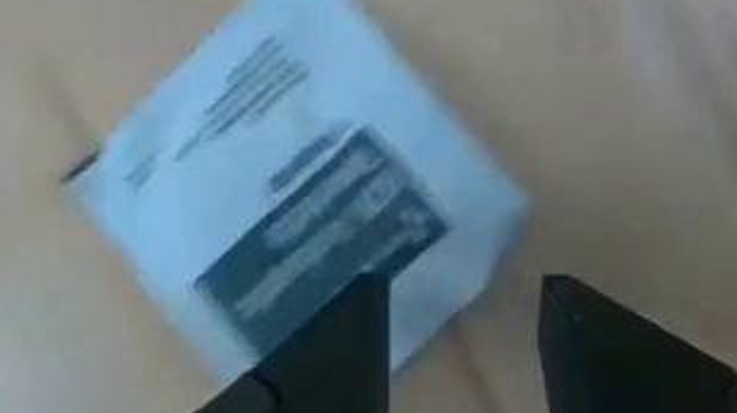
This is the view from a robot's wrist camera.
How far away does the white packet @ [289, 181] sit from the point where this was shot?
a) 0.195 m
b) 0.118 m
b
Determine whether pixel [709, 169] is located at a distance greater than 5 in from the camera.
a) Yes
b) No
b
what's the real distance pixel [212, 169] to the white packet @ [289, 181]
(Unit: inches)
0.5 in
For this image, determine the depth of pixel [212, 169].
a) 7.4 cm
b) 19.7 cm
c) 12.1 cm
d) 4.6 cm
c
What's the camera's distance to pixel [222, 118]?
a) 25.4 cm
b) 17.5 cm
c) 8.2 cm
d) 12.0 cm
d
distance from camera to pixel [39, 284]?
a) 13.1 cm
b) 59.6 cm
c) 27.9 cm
a
